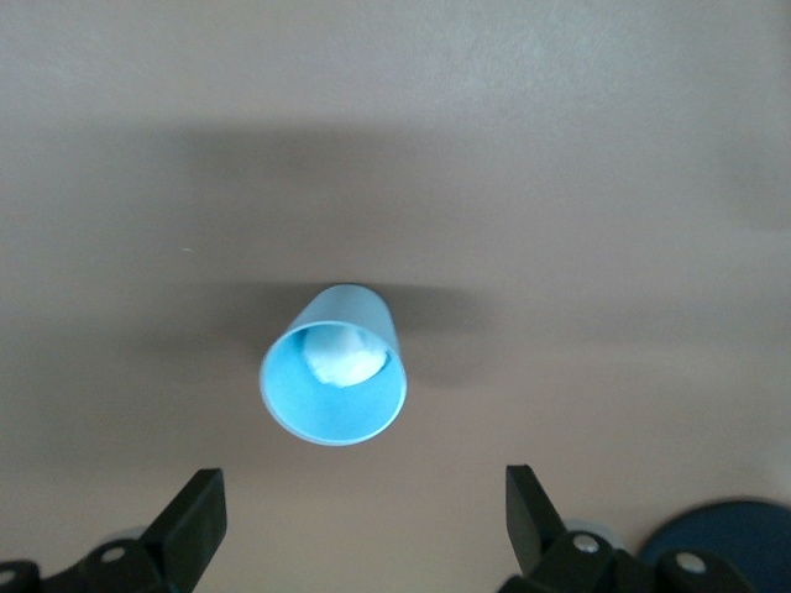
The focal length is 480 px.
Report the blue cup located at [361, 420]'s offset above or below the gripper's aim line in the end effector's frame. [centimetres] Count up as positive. -2.5
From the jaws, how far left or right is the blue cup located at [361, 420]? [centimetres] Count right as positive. -1.0
